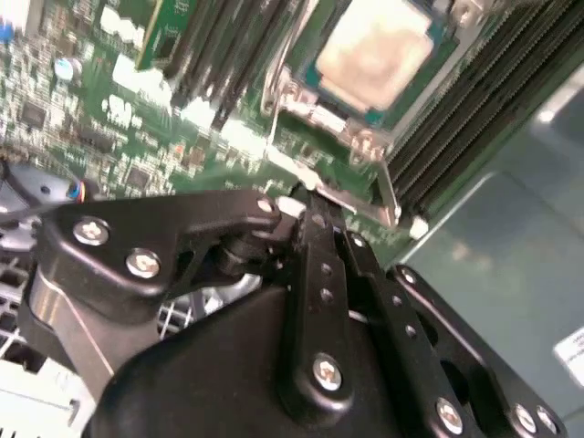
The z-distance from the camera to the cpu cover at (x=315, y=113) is 0.18 metres.
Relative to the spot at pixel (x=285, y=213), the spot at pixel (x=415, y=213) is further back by 0.08 metres.
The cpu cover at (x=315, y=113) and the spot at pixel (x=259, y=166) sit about 0.04 metres from each other.
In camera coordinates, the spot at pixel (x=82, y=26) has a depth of 0.16 metres.
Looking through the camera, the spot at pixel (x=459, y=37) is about 0.16 metres away.
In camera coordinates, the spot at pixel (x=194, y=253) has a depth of 0.09 metres.
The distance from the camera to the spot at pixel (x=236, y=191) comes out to 0.12 metres.
